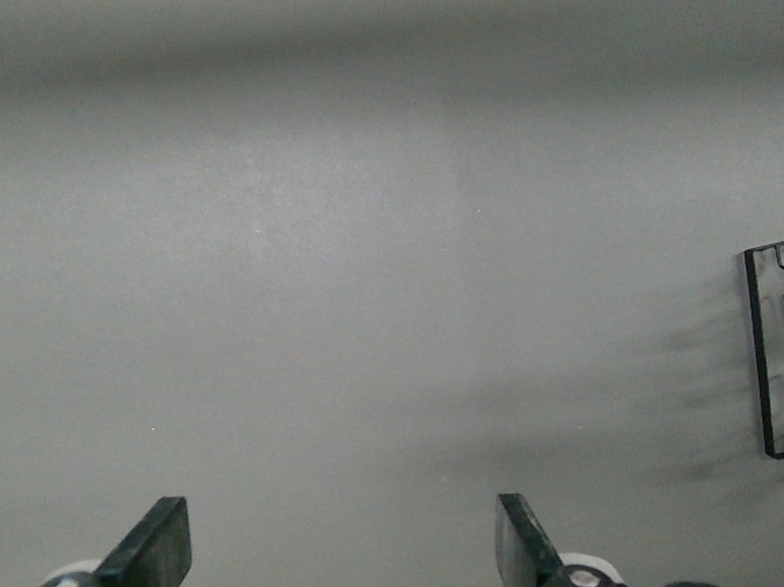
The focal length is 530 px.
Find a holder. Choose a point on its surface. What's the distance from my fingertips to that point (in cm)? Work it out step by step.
Where the fingertips would meet: pixel (344, 529), depth ~ 16.4 cm
Holder: pixel (776, 347), depth ~ 55.1 cm
Forward = object depth - fingertip depth = 55.1 - 16.4 = 38.7 cm
Right of the fingertips ~ 43.3 cm
Down from the fingertips ~ -4.5 cm
Total distance = sqrt(forward**2 + right**2 + down**2) = sqrt(38.7**2 + 43.3**2 + (-4.5)**2) = 58.2 cm
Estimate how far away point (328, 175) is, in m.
0.547
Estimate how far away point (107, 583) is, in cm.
11.4
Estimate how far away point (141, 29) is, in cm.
53.8
